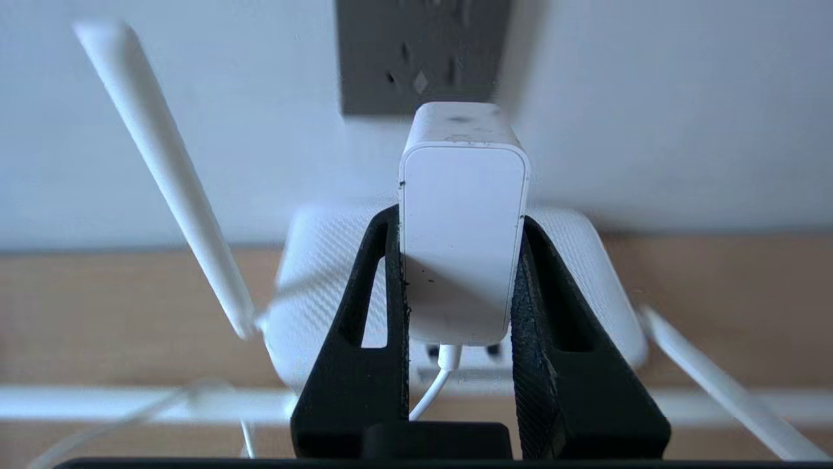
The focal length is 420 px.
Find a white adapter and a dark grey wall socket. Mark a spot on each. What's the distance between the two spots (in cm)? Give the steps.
White adapter: pixel (461, 241), depth ~ 10.4 cm
Dark grey wall socket: pixel (423, 55), depth ~ 21.8 cm
Gap in the image plane ~ 9.7 cm
Depth gap = 21.8 - 10.4 = 11.4 cm
Distance = sqrt(gap in the image plane**2 + depth gap**2) = sqrt(9.7**2 + 11.4**2) = 15.0 cm
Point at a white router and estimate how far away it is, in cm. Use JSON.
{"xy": [586, 260], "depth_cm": 27.5}
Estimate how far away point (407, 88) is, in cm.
22.9
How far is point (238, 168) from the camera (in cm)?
26.4
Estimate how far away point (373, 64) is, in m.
0.219
